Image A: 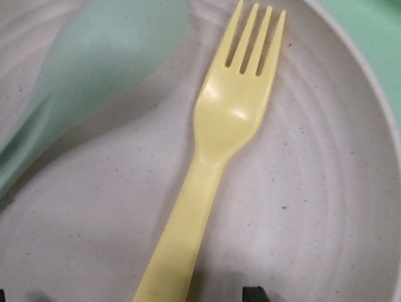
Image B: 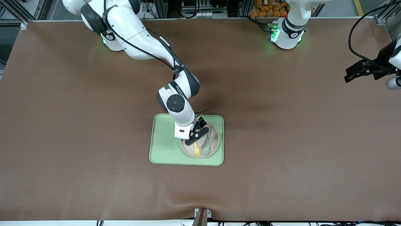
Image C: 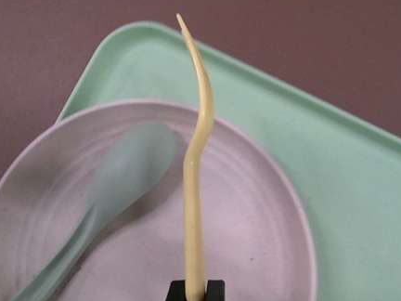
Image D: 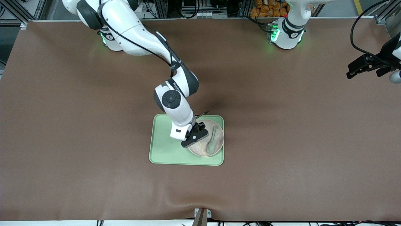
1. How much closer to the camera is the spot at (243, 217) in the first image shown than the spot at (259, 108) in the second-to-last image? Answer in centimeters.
7.1 centimetres
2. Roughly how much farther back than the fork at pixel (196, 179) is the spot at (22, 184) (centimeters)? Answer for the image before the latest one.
approximately 5.8 centimetres
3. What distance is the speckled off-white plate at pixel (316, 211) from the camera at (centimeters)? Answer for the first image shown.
approximately 16.1 centimetres
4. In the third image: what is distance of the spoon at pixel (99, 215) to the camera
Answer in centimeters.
approximately 21.8 centimetres
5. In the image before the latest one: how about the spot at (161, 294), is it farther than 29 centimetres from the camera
no
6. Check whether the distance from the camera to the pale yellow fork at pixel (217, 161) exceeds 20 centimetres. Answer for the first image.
no
